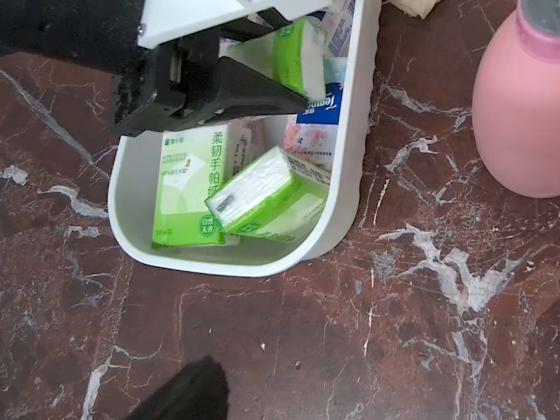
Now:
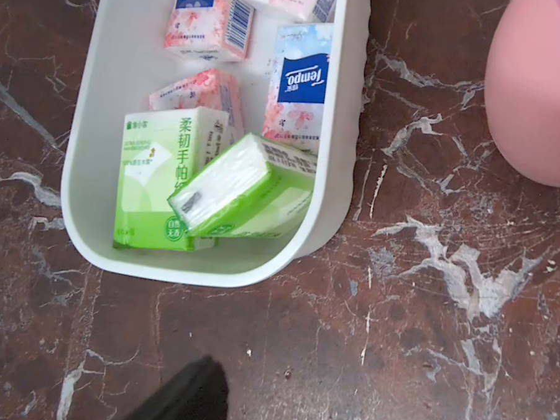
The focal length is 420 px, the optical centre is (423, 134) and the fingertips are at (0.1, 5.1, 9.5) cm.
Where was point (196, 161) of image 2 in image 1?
[226, 169]
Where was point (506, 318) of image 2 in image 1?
[492, 312]
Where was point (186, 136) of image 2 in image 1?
[218, 147]
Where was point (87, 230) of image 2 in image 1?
[130, 230]
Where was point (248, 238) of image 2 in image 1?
[268, 240]
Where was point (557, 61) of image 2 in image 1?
[521, 88]
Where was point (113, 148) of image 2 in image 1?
[153, 161]
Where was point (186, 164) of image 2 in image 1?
[218, 171]
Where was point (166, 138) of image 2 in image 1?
[201, 150]
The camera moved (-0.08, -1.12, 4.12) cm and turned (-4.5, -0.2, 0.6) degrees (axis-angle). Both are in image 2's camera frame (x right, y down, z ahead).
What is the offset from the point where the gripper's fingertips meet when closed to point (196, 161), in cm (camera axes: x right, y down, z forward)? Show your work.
In image 1: (226, 169)
Lens distortion: small
With the camera's turn undone = (226, 169) rotated by (4.5, 0.2, -0.6) degrees = (229, 138)
Disparity in x = 229 - 196 = 33 px
Pixels from centre = 229 - 423 = -194 px
Depth = (focal length × move right - pixels from centre × move ahead) / disparity = (420 × (-0.08) - (-194) × 4.12) / 33 = (-33.6 - (-799.28)) / 33 = 765.68 / 33 = 23.2 cm
Right of the camera = (x - centre x) × depth / focal length = (196 - 423) × 23.2 / 420 = -12.5 cm
Down from the camera = (y - centre y) × depth / focal length = (161 - 134) × 23.2 / 420 = 1.5 cm
Offset = (right, down, depth) - fingertips = (-12.5, 1.5, 23.2) - (0.1, 5.1, 9.5) = (-12.6, -3.6, 13.7) cm
Between the fingers? no
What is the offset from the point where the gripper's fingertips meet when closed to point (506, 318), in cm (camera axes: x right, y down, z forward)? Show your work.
In image 1: (492, 312)
Lens distortion: small
With the camera's turn undone = (492, 312) rotated by (4.5, 0.2, -0.6) degrees = (493, 274)
Disparity in y = 274 - 318 = -44 px
Pixels from centre = 274 - 134 = 140 px
Depth = (focal length × move down - pixels from centre × move ahead) / disparity = (420 × (-1.12) - 140 × 4.12) / (-44) = (-470.4 - 576.8) / (-44) = -1047.2 / (-44) = 23.8 cm
Right of the camera ≈ 4.8 cm
Down from the camera ≈ 9.8 cm
Offset = (right, down, depth) - fingertips = (4.8, 9.8, 23.8) - (0.1, 5.1, 9.5) = (4.7, 4.7, 14.3) cm
Between the fingers? no
